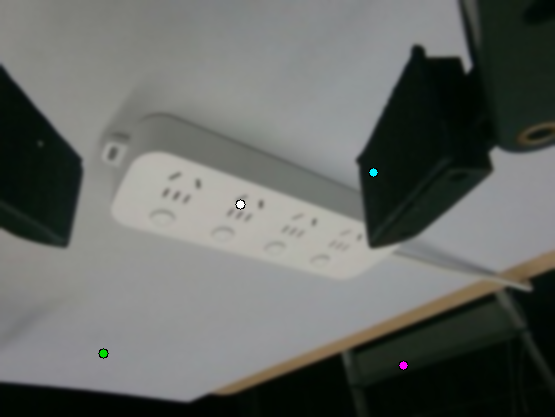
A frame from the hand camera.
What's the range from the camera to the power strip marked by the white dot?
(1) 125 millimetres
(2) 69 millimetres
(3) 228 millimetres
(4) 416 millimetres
(3) 228 millimetres
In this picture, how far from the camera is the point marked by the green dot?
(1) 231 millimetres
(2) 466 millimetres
(2) 466 millimetres
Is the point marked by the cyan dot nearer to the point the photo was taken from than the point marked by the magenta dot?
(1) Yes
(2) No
(1) Yes
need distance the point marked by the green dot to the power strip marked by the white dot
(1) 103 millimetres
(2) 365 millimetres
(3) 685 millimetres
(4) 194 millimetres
(2) 365 millimetres
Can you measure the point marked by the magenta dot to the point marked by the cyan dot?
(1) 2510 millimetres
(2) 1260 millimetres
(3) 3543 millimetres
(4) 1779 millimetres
(4) 1779 millimetres
